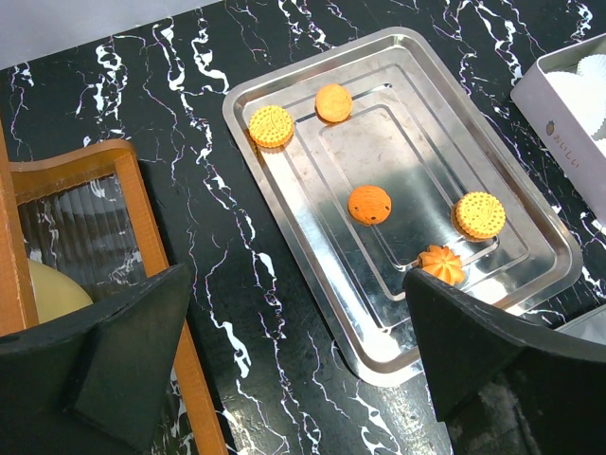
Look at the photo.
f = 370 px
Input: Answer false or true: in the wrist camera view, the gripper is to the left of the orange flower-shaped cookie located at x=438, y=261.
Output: true
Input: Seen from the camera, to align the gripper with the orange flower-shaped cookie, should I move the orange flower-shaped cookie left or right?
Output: left
